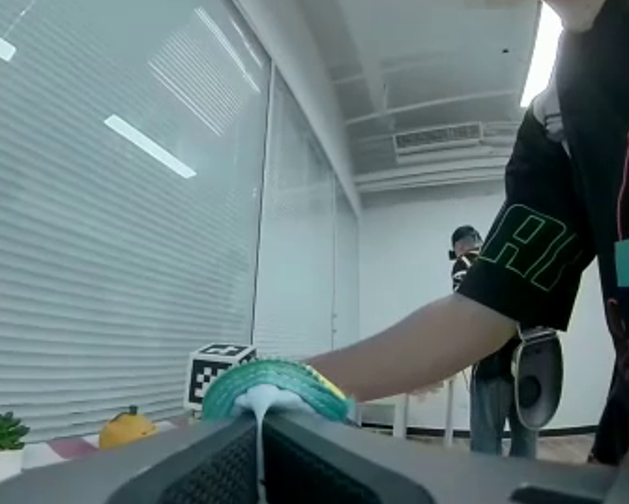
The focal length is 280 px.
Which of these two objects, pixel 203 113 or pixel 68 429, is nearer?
pixel 68 429

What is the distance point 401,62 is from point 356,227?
1.663m

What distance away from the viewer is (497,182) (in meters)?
3.107

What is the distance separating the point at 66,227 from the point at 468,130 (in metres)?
3.191

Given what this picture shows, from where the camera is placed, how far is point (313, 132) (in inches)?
72.55

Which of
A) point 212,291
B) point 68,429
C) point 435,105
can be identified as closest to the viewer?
point 68,429

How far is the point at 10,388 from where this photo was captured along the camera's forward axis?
246mm

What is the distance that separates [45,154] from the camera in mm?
341

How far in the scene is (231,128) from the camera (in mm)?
917

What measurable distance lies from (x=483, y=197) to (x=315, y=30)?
244.5 centimetres

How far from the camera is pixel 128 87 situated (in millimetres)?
514

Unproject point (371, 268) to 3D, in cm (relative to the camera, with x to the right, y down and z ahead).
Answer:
(63.3, 18.3, 316.6)

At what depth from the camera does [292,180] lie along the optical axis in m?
1.407

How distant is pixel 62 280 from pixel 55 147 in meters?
0.245

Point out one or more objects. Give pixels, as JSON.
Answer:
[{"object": "teal pouch", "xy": [279, 379]}]

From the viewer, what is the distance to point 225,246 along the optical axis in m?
0.834

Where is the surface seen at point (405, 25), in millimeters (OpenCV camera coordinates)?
(806, -1821, 1991)

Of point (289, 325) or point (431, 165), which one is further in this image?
point (431, 165)
